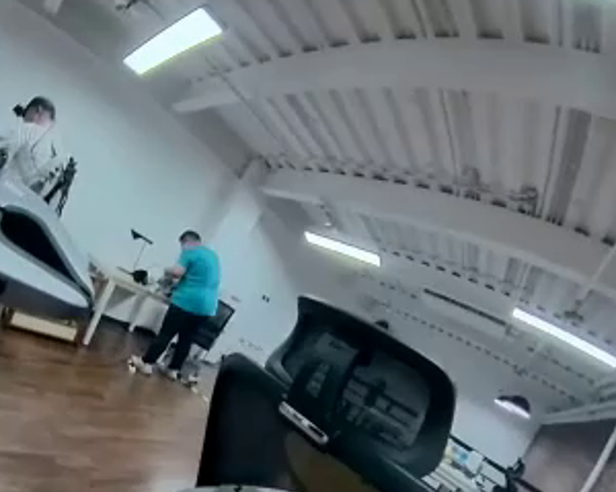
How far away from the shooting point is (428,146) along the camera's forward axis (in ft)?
9.100

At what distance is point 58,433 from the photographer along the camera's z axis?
1.112 m

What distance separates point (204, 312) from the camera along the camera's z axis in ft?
9.809

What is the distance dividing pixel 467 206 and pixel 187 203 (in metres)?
3.231

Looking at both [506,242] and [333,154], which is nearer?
[506,242]

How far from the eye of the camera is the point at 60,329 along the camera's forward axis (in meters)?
2.115

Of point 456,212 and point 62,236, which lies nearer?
point 62,236

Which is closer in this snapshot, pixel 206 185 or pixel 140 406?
pixel 140 406

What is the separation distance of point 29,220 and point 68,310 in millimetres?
78

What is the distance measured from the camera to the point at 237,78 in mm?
2814

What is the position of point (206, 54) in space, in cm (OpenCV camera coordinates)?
(-90.1, -193.9, 288.0)

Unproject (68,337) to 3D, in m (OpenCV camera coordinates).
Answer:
(-2.145, 0.726, 2.182)

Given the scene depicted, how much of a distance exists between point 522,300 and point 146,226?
5.109 m

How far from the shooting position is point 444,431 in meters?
0.362

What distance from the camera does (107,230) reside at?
3.199 metres

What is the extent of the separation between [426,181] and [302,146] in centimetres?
144.7

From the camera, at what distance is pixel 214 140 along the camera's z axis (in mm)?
4089
